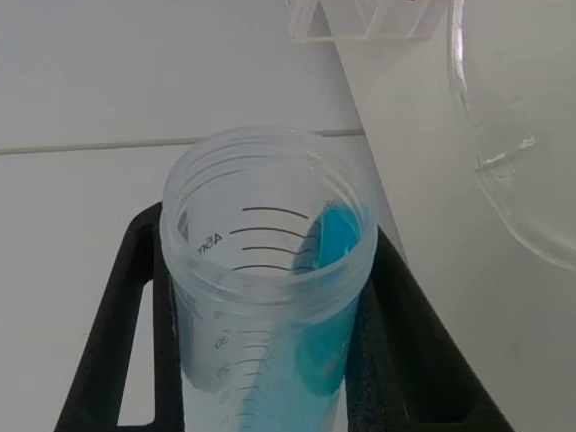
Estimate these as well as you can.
> Seen from the camera, which is farther off, pixel (463, 83) or pixel (239, 108)?
pixel (239, 108)
> what is distance of pixel (488, 268) to the camera
(Unit: m) A rough figure will do. Leave out the unit.
0.33
> How far is pixel (488, 268) located from pixel (210, 63)? (Unit: m) A rough figure will do. Leave out the unit.
0.24
> What's the range from the camera to pixel (38, 232)? (Unit: m) A rough figure will do. Leave out the unit.
0.37
> Find the real distance, not the image one, between pixel (38, 232) and pixel (544, 408). (Unit: m) A rough figure will do. Leave out the unit.
0.28
> Is pixel (544, 408) in front of pixel (298, 312), as seen from the camera? Write 1 for yes and 0 for no.
0
> Guess how far pixel (210, 63) is from the lens. (Unit: m) A rough figure will do. Leave out the unit.
0.47
